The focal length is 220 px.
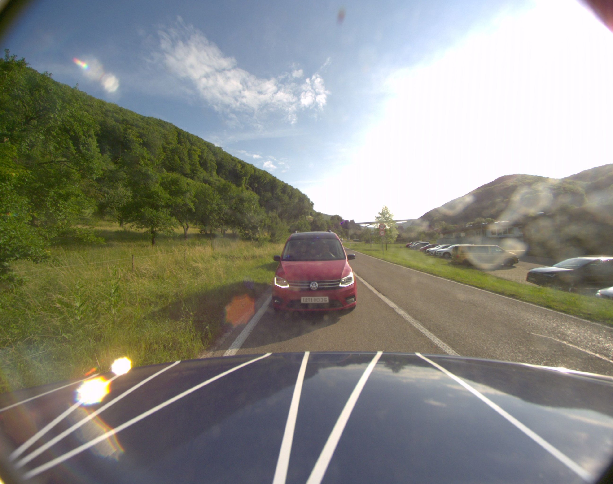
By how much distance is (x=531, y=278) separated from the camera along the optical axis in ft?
36.9

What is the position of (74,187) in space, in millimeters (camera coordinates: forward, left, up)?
(12045, 13027, 3199)

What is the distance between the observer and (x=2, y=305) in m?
4.35

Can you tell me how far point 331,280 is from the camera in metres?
4.12

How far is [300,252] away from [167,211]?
1932cm

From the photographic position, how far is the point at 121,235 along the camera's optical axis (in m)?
22.5

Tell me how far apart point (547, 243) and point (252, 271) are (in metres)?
34.4

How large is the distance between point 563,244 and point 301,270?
31662 mm

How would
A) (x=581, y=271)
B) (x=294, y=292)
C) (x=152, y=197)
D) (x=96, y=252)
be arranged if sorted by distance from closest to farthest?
(x=294, y=292)
(x=581, y=271)
(x=96, y=252)
(x=152, y=197)

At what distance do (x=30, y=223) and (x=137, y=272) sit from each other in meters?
4.89

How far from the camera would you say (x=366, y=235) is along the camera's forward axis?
67.2 m

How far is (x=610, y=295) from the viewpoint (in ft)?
23.6

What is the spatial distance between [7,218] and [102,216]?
38.5 metres

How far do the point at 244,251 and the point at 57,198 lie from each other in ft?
36.1

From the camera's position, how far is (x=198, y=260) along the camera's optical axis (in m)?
11.9

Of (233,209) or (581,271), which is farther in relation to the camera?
(233,209)

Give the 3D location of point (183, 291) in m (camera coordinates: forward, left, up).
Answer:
(6.09, 3.50, -1.32)

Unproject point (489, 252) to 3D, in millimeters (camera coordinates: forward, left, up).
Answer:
(19376, -16343, -693)

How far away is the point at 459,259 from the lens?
65.9 feet

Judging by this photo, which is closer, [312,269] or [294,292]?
[294,292]

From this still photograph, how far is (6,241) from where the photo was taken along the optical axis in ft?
11.9

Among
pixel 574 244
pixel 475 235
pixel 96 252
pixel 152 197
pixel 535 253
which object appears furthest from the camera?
pixel 475 235

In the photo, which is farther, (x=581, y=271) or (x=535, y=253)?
(x=535, y=253)
